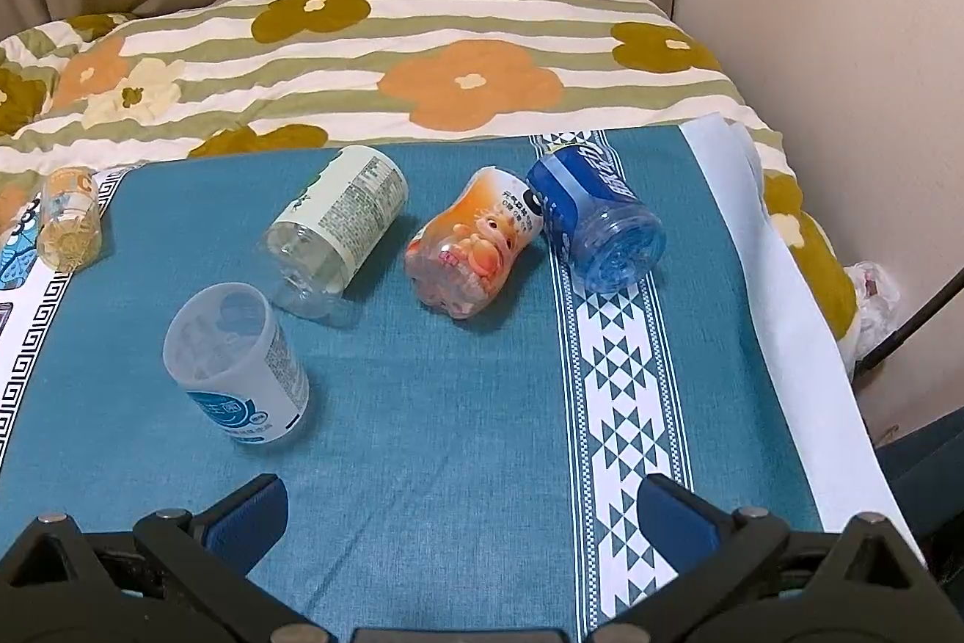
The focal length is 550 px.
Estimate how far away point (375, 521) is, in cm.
27.8
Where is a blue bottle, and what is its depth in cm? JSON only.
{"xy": [606, 235], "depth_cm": 30.4}
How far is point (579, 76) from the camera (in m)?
0.809
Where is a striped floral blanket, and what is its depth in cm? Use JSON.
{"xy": [414, 56], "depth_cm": 85.0}
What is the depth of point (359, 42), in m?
0.883
